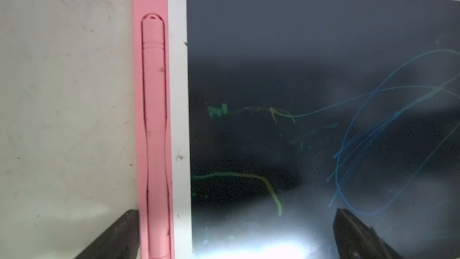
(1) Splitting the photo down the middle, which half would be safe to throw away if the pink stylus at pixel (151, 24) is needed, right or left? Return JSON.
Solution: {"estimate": "right"}
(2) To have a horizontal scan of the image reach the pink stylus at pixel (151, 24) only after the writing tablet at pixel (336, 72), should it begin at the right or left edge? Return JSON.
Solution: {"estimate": "right"}
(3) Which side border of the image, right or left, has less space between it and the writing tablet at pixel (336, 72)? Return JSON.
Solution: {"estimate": "right"}
